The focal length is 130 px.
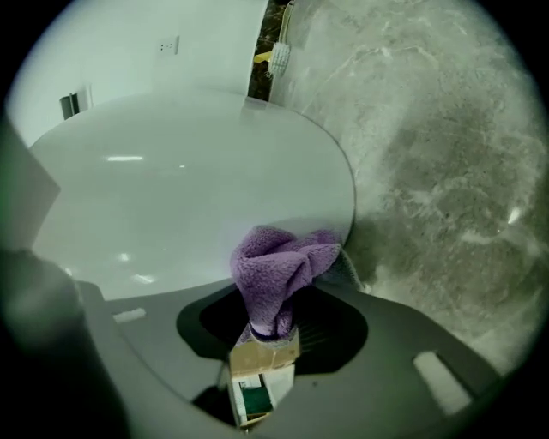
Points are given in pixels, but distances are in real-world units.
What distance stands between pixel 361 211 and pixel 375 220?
0.019 meters

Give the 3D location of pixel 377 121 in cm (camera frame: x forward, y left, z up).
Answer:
(8.8, -9.9, 9.1)

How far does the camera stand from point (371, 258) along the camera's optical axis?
11.0 centimetres

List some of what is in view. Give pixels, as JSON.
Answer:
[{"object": "purple cloth", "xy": [279, 262]}]

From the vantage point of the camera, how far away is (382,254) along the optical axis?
100 mm

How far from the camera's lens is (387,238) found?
95mm

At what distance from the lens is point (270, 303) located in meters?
0.070

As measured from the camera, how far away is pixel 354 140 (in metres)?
0.120

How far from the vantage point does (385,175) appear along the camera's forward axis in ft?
0.304

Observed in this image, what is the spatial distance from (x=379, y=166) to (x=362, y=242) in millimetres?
79

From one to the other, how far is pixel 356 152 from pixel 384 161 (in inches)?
1.49

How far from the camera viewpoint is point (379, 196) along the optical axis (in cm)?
10.1

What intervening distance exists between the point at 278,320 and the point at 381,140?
17.3cm

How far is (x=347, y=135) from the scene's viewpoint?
0.128 m

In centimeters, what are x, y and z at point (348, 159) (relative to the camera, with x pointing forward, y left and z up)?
(13.3, -8.7, 6.7)
